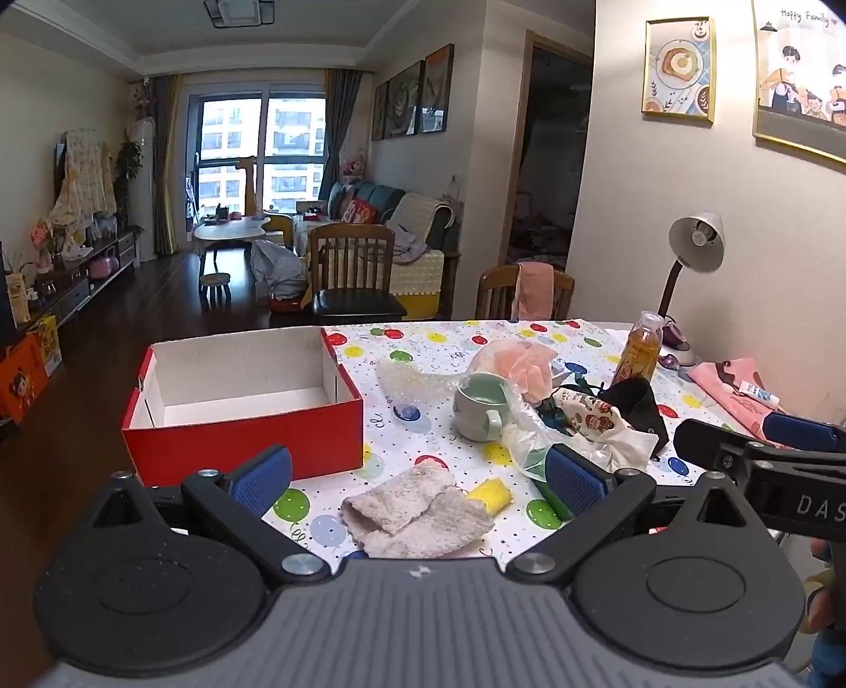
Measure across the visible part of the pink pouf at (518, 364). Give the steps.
Actual span ≈ 12.6 cm
Endpoints: (483, 346), (552, 382)
Span in pixels = √((552 - 483)² + (382 - 346)²) = 78 px
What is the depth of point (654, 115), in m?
0.957
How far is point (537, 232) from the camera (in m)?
3.711
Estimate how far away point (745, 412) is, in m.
0.639
